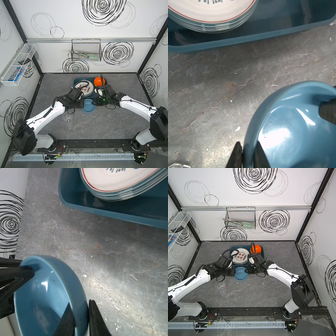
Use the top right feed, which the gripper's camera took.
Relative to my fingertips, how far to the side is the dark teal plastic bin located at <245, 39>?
left 0.2 cm
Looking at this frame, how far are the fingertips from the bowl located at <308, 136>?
7.9 cm
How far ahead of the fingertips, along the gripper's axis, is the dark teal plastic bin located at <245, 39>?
11.7 cm
